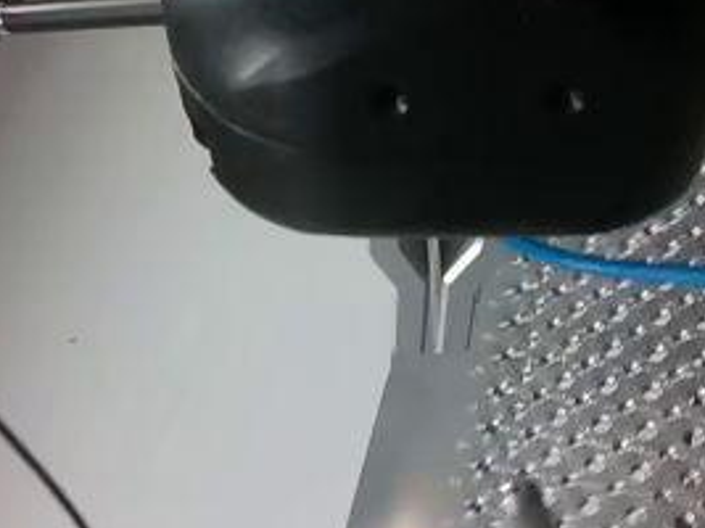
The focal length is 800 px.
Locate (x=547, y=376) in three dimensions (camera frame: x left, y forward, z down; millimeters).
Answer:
(-97, 396, 56)

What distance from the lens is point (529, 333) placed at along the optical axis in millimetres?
411

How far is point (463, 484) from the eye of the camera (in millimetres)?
381

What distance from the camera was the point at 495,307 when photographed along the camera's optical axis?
0.43 meters

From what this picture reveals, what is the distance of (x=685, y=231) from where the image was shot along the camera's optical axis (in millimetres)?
412

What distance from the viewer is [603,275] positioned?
1.359 feet

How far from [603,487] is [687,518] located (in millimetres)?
37

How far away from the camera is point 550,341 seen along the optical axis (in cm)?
40.4

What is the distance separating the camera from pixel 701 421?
0.36 m

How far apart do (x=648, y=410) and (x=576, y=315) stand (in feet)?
0.20

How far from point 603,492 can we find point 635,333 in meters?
0.08

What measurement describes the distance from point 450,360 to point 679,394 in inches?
4.43

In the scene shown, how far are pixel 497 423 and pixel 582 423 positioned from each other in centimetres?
4.0

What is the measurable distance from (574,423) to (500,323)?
0.221ft

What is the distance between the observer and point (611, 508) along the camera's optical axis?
353 millimetres

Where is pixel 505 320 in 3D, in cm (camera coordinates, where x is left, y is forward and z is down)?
(-8.1, 42.0, 3.0)

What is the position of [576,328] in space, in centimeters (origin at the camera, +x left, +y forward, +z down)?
(-11.4, 40.4, 3.3)

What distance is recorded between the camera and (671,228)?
1.365ft
